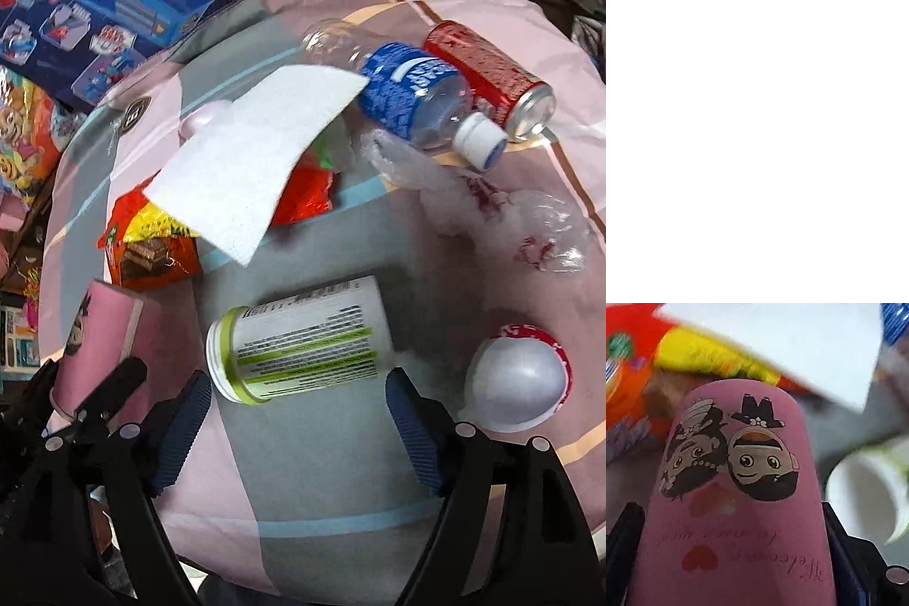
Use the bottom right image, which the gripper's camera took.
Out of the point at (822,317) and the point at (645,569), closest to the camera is the point at (645,569).
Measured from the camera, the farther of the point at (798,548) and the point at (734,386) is the point at (734,386).
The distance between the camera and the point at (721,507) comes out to 8.4 centimeters.
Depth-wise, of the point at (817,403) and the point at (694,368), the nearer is the point at (694,368).
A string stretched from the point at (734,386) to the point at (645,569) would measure 7.0 centimeters.
